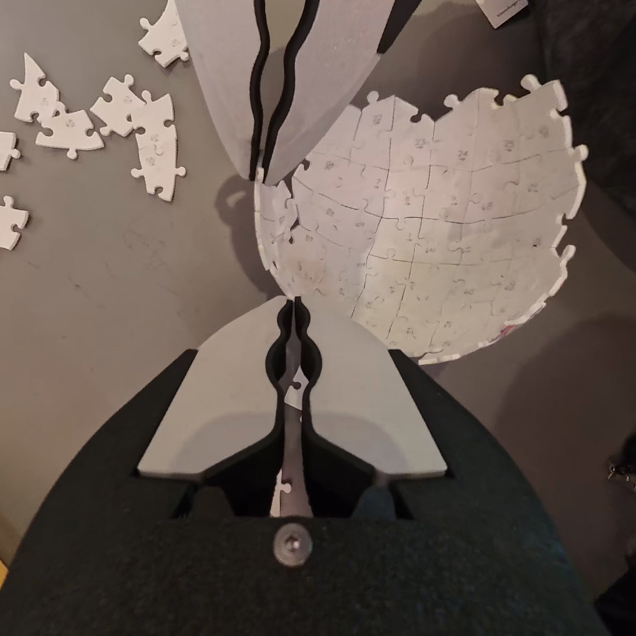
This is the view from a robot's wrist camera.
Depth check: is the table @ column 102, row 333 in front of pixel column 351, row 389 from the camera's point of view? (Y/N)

N

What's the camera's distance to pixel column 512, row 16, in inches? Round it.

It's about 9 inches away.

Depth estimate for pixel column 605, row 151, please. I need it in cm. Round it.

It's 22 centimeters away.

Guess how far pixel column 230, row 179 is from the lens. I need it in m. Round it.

0.21 meters.

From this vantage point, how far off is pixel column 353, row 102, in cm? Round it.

About 22 centimeters.

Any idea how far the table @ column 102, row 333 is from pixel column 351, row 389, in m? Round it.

They're about 0.19 meters apart.

